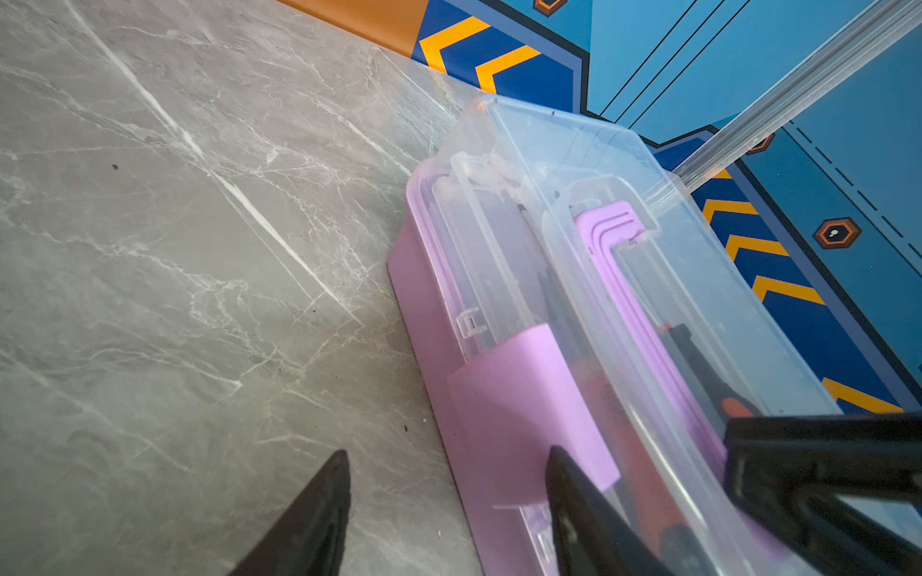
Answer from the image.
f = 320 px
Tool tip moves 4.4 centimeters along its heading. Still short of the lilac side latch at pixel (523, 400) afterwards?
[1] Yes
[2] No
[2] No
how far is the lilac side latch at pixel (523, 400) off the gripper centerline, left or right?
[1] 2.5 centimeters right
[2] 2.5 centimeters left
[1] 2.5 centimeters right
